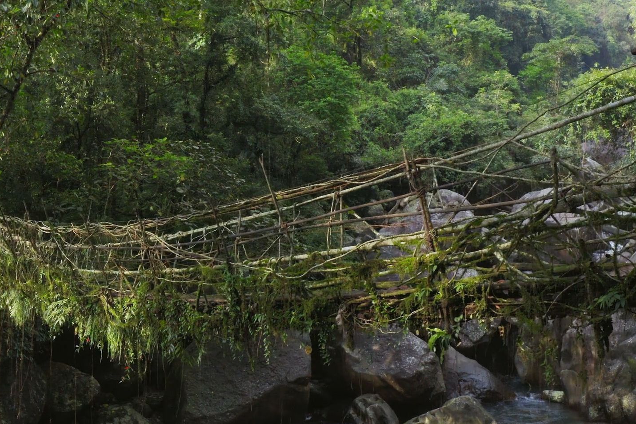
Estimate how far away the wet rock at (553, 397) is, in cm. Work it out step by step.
Edge pixels: (541, 395), (565, 397)
Actual size ≈ 41.0 cm
Size in the image = sqrt((565 - 541)^2 + (397 - 395)^2) = 24 px
Focal length ≈ 610 px
Distance = focal length * actual size / size in the image = 610 * 41.0 / 24 = 1042.1 cm
